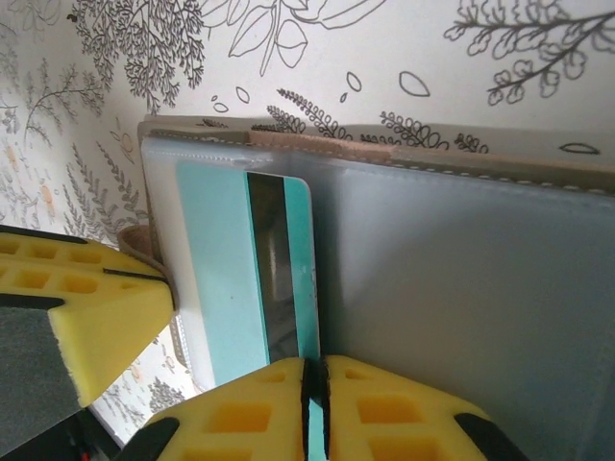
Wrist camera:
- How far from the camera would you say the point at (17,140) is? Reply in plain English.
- It's roughly 9.4 inches from the lens.
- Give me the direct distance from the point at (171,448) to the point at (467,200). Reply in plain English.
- Approximately 2.4 inches.
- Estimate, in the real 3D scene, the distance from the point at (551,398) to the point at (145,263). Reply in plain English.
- I get 5.1 inches.
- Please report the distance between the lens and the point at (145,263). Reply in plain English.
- About 5.6 inches from the camera.
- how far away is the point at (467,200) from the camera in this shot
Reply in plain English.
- Roughly 2.5 inches from the viewpoint.
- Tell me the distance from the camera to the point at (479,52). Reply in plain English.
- It's roughly 2.4 inches from the lens.
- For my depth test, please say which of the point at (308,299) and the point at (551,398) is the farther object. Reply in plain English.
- That would be the point at (308,299).
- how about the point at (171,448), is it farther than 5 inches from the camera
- Nope.
